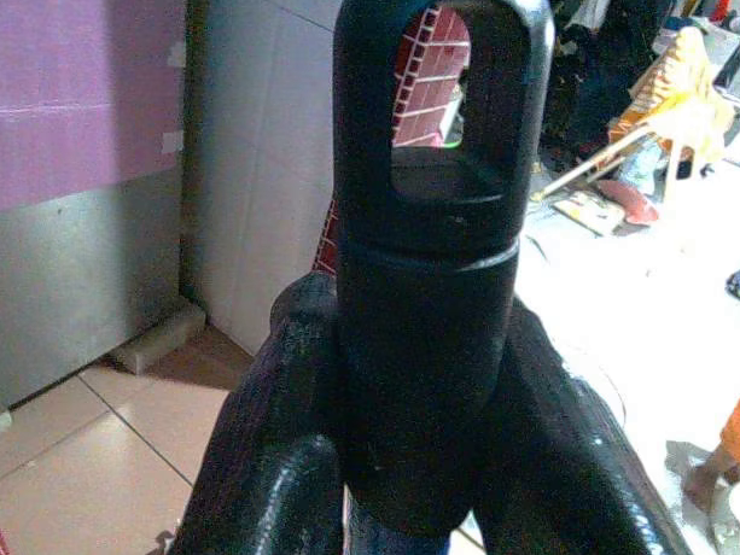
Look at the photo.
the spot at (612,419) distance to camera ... 0.062 m
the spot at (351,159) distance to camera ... 0.059 m
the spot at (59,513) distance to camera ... 0.828 m
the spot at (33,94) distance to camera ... 0.602 m
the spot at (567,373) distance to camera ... 0.067 m
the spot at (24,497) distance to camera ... 0.831 m
